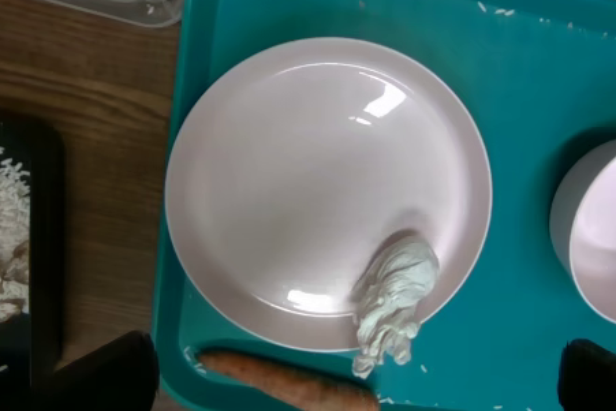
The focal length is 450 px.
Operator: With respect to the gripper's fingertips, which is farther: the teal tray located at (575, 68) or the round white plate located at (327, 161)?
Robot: teal tray
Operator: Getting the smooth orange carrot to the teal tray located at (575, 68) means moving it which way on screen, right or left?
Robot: right
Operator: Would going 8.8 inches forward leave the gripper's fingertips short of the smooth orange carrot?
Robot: no
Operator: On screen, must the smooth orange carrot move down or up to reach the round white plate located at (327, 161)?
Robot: up
